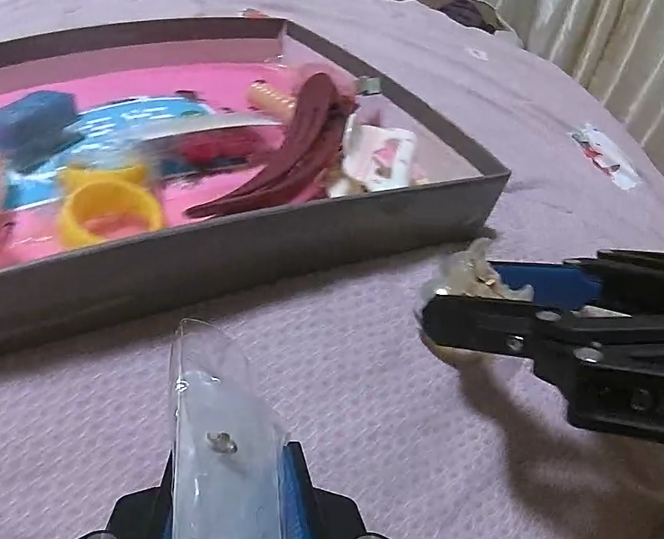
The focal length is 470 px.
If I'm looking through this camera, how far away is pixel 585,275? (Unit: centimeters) 17.3 centimeters
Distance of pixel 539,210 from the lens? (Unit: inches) 11.0 inches
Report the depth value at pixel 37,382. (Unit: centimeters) 11.5 centimeters
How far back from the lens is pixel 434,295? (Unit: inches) 6.5 inches
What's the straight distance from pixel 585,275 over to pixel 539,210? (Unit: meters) 0.119 meters
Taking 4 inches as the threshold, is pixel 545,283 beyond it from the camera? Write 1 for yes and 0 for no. 1
